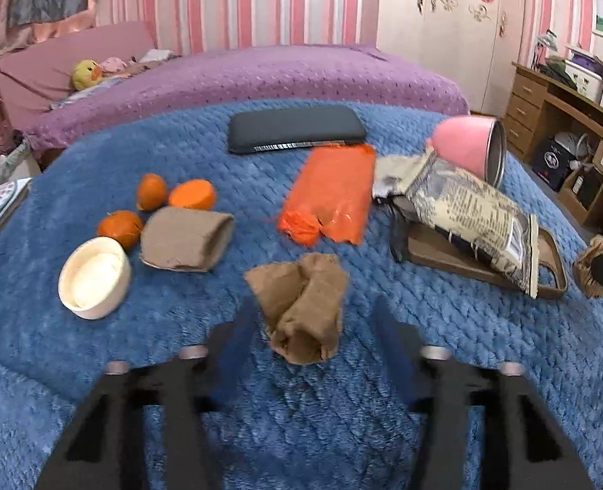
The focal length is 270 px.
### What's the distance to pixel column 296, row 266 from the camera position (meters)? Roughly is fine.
0.13 m

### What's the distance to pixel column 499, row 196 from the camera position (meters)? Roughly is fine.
0.18 m

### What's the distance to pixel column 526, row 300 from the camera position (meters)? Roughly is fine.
0.14 m

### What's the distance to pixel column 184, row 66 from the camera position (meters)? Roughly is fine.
1.10 m

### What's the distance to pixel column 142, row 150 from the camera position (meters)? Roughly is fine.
0.28 m

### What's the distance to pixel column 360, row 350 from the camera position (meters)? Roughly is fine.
0.13 m

